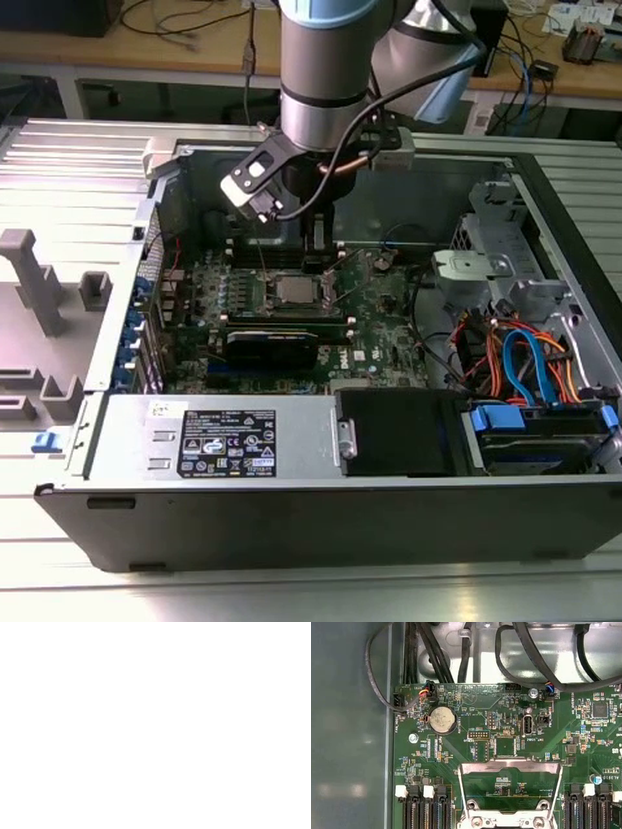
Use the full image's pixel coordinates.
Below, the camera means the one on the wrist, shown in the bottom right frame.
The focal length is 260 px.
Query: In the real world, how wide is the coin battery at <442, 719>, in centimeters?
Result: 2.3cm
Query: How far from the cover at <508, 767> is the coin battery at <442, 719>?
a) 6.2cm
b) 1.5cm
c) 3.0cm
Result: a) 6.2cm
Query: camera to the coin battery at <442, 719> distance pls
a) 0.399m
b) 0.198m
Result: b) 0.198m
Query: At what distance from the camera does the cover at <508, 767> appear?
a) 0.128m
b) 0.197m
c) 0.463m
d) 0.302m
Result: b) 0.197m
